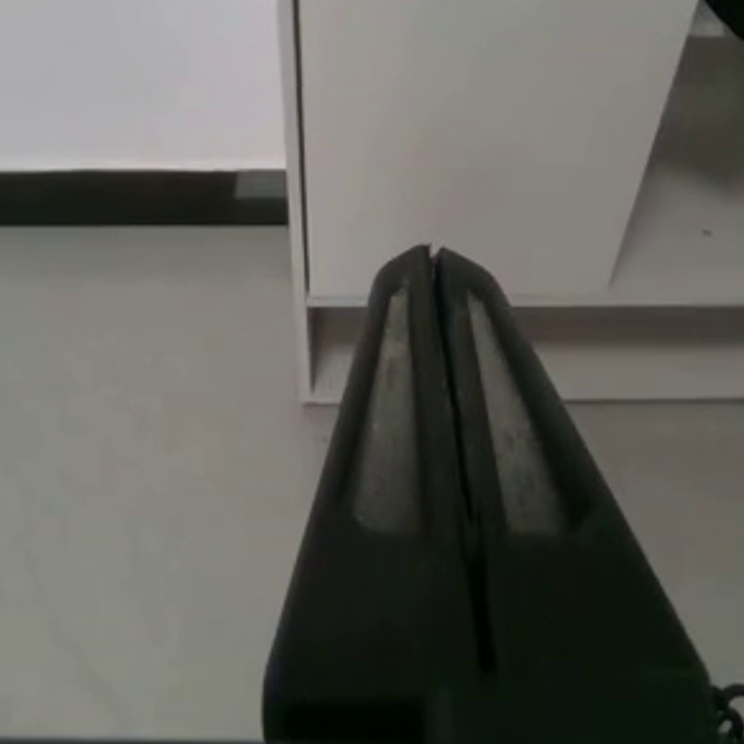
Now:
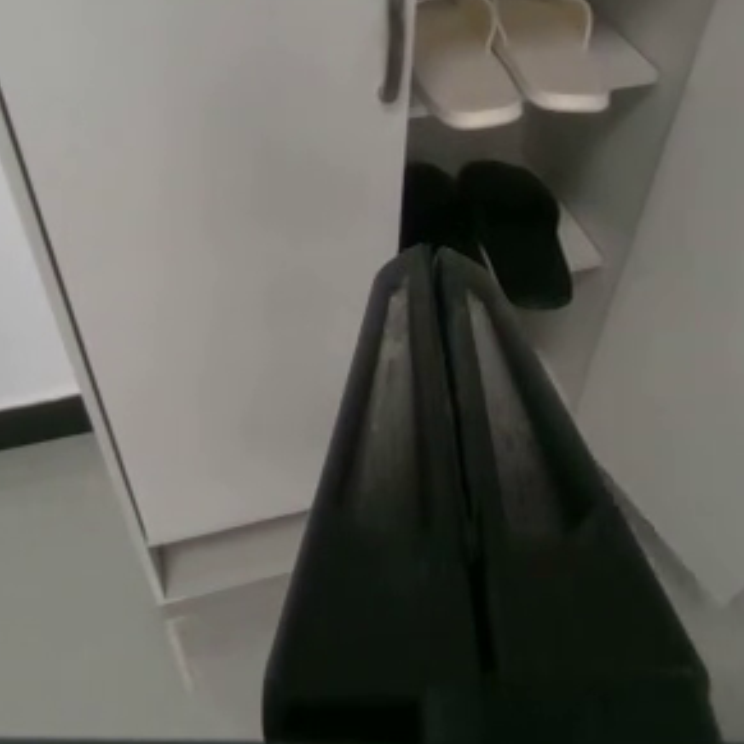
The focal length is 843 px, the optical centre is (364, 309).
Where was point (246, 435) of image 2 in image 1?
[474, 146]
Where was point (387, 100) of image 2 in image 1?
out of view
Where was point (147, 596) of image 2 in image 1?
[295, 397]
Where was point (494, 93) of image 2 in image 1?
out of view
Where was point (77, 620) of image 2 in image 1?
[213, 403]
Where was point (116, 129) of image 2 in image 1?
out of view
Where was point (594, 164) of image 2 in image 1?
out of view
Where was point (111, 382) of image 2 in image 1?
out of view
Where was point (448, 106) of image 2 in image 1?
out of view
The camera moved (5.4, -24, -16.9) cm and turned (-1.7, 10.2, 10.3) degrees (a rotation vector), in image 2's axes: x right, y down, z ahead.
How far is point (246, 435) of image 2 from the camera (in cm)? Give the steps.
Same point in image 1: (474, 146)
Lens distortion: small
With the camera's turn undone = (474, 146) rotated by (1.7, -10.2, -10.3) degrees = (291, 117)
Shift in y = 117 - 435 = -318 px
Pixels from centre = 117 - 309 = -192 px
Depth = (focal length * move down - pixels from centre * move ahead) / shift = (843 * (-24) - (-192) * (-16.9)) / (-318) = (-20232 - 3244.8) / (-318) = -23476.8 / (-318) = 73.8 cm
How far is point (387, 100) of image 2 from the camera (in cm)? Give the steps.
Same point in image 1: out of view, so can't triangulate
Depth by eye: about 53.0 cm
